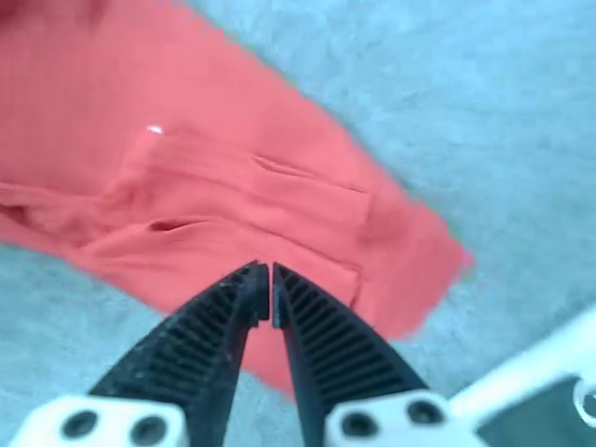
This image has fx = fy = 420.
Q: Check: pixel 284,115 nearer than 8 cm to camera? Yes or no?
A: No.
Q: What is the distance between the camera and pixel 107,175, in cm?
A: 18.9
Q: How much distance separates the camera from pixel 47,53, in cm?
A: 17.3
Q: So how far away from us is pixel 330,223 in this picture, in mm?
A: 201
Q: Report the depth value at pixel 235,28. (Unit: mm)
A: 172
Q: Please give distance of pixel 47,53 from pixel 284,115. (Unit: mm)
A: 100
